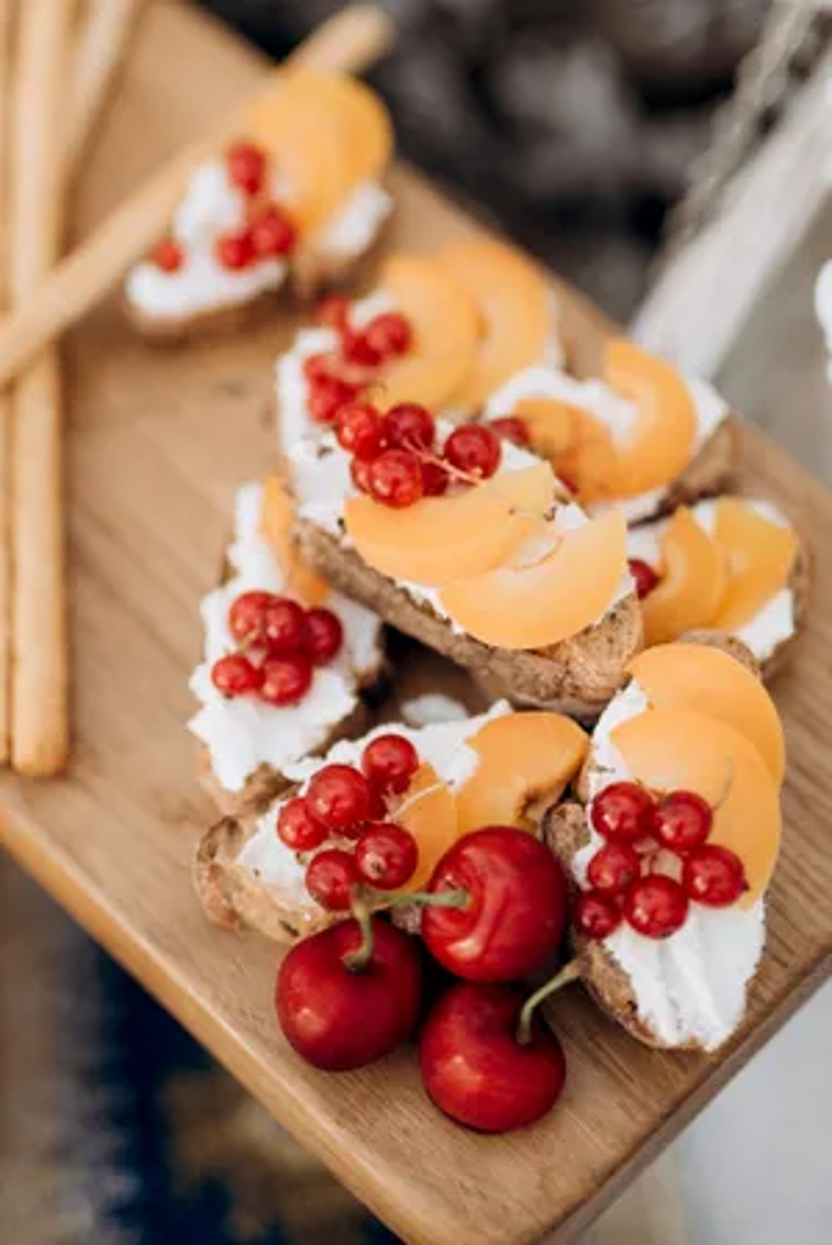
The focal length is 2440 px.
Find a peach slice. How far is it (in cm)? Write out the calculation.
Position in the image: (453, 528)
Edge pixels: (359, 550), (550, 503)
Size in pixels = sqrt((550 - 359)^2 + (550 - 503)^2) = 197 px
Real size ≈ 3.2 cm
Depth = focal length * real size / size in pixels = 2440 * 3.2 / 197 = 39.6 cm
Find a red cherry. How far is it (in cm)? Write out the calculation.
Position in the image: (489, 1060)
Edge pixels: (439, 999), (539, 1118)
Size in pixels = sqrt((539 - 439)^2 + (1118 - 999)^2) = 155 px
Real size ≈ 2.4 cm
Depth = focal length * real size / size in pixels = 2440 * 2.4 / 155 = 37.8 cm
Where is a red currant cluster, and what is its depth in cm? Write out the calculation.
Position in the image: (639, 855)
Edge pixels: (575, 913), (711, 824)
Size in pixels = sqrt((711 - 575)^2 + (913 - 824)^2) = 163 px
Real size ≈ 2.5 cm
Depth = focal length * real size / size in pixels = 2440 * 2.5 / 163 = 37.4 cm
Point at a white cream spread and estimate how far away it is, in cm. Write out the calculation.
Position in the image: (691, 955)
Edge pixels: (603, 714), (716, 1046)
Size in pixels = sqrt((716 - 603)^2 + (1046 - 714)^2) = 351 px
Real size ≈ 5.5 cm
Depth = focal length * real size / size in pixels = 2440 * 5.5 / 351 = 38.2 cm
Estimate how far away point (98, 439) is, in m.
0.48
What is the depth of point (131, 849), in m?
0.43
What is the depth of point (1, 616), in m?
0.45
